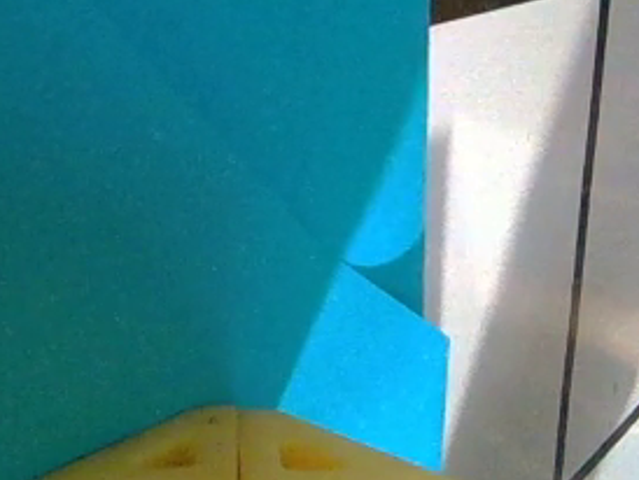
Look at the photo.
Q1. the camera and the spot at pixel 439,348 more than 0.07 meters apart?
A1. yes

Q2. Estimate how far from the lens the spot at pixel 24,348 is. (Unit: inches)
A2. The spot at pixel 24,348 is at a depth of 2.7 inches.

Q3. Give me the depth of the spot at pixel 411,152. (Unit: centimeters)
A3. In camera coordinates, the spot at pixel 411,152 has a depth of 10.6 centimeters.

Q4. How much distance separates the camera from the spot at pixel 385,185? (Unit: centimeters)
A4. From the viewpoint of this photo, the spot at pixel 385,185 is 10.3 centimeters away.

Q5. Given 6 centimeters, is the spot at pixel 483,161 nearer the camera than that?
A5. no

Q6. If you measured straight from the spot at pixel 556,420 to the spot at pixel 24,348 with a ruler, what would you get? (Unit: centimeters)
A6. Straight-line distance, the spot at pixel 556,420 to the spot at pixel 24,348: 12.9 centimeters.

